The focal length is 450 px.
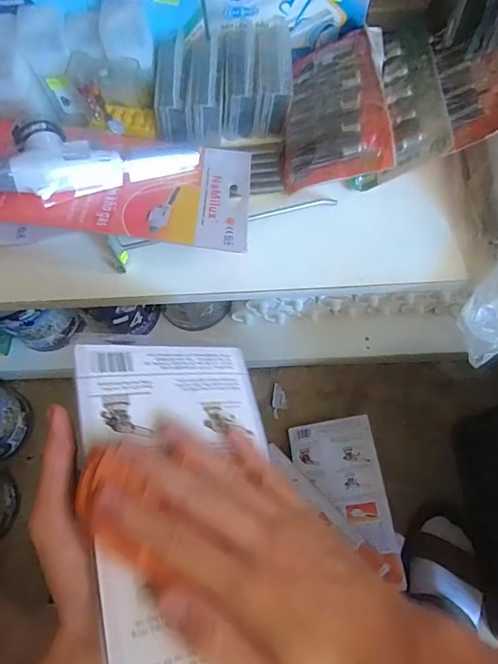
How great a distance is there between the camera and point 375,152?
0.366 metres

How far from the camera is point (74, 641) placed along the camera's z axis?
0.704 ft

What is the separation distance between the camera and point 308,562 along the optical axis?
0.751 ft

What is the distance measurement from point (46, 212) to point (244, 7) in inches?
9.59

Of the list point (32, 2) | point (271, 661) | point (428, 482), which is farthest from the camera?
point (428, 482)

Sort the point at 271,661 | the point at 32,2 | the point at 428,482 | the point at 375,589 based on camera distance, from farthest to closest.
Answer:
the point at 428,482 > the point at 32,2 > the point at 375,589 > the point at 271,661

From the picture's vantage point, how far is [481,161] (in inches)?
15.25

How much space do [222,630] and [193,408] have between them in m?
0.121

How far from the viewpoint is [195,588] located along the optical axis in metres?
0.210

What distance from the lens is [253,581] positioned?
214 millimetres

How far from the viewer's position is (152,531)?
8.49 inches

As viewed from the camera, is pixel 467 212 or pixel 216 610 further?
pixel 467 212

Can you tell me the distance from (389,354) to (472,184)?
12.86 inches

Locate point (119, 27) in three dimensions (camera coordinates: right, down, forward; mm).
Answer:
(-105, -246, 359)

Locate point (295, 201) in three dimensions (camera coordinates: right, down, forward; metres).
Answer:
(0.043, -0.120, 0.409)

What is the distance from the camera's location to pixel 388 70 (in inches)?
15.57

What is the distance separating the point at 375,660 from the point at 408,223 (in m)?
0.327

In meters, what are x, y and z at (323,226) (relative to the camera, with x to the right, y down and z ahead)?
(0.068, -0.097, 0.408)

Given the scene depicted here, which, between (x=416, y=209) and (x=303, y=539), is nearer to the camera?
(x=303, y=539)

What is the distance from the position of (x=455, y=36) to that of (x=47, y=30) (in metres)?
0.339

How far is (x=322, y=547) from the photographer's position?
0.238 meters

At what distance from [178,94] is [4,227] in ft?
0.605

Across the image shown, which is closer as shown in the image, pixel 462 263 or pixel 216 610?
pixel 216 610
